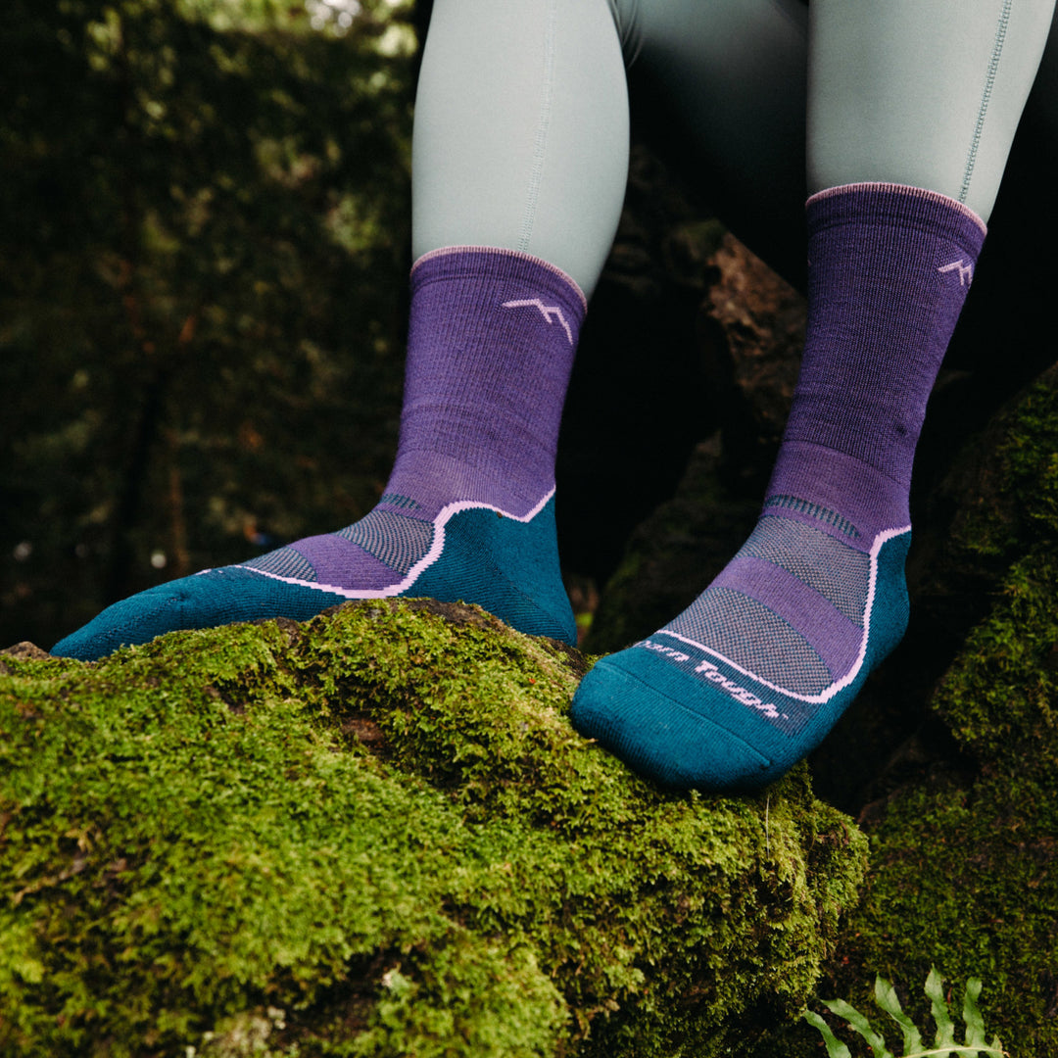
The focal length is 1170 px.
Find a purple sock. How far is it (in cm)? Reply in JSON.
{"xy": [810, 514], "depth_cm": 54.6}
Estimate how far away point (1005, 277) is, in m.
0.655
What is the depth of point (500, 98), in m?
0.558
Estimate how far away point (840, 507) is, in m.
0.544
